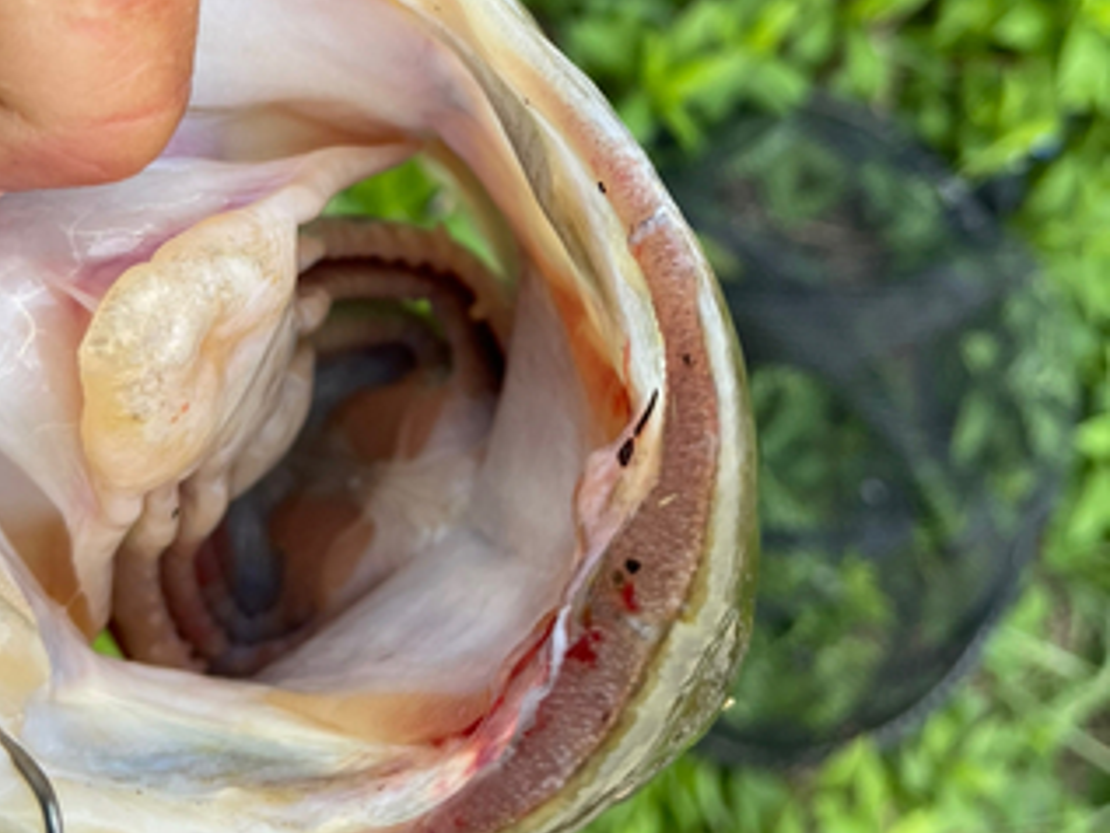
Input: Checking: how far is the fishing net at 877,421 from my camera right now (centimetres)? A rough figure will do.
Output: Approximately 99 centimetres.
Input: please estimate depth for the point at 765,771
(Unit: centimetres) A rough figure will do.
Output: Approximately 93 centimetres.
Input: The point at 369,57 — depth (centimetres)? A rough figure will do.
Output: Approximately 43 centimetres.
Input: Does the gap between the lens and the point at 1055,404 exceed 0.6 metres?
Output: Yes.
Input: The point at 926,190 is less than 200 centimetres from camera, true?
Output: Yes.
